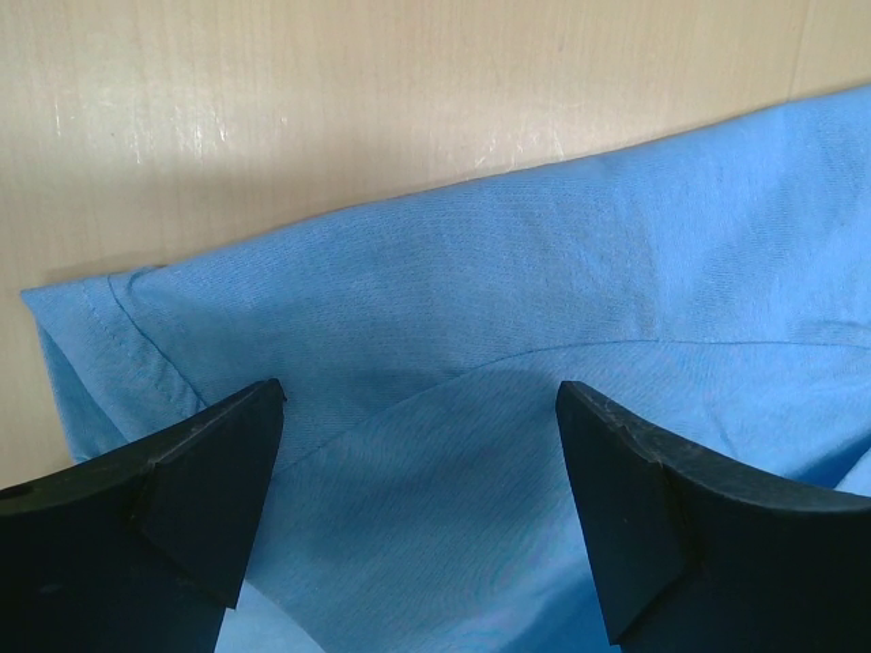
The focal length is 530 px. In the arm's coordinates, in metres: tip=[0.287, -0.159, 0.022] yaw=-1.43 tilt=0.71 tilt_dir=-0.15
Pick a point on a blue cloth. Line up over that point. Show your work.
Blue cloth: pixel (449, 299)
Spot straight below the gripper: (416, 389)
Error right in the image ≈ 0.009 m
Error up in the image ≈ 0.026 m
Image right, in the arm's axes = (cos(yaw), sin(yaw)) = (cos(-1.43), sin(-1.43)) = (0.140, -0.990)
Image up, in the arm's axes = (-sin(yaw), cos(yaw)) = (0.990, 0.140)
Move = error right * image right + error up * image up = 0.009 * (0.140, -0.990) + 0.026 * (0.990, 0.140) = (0.027, -0.005) m
New position = tip + move = (0.287, -0.159) + (0.027, -0.005) = (0.314, -0.164) m
Distance to move = sqrt(0.027^2 + (-0.005)^2) = 0.027 m
Lined up already (within 0.02 m)? 0.027 >= 0.02, so no
